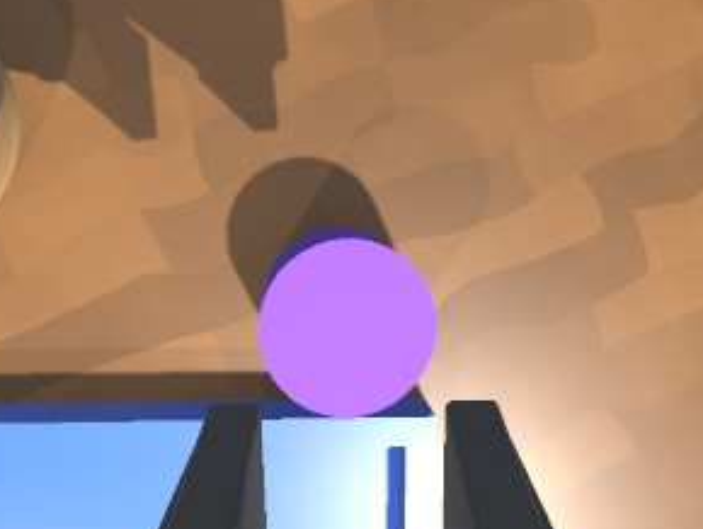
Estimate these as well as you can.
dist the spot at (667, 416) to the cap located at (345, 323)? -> Somewhere around 4.1 inches.
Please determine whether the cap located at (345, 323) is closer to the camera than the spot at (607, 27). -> Yes
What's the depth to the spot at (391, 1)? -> The camera is 7.0 inches from the spot at (391, 1).
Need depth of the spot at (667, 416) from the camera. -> Looks like 8.0 inches.
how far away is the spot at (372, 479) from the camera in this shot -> I'd estimate 7.6 inches.
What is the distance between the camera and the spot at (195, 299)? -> About 7.3 inches from the camera.
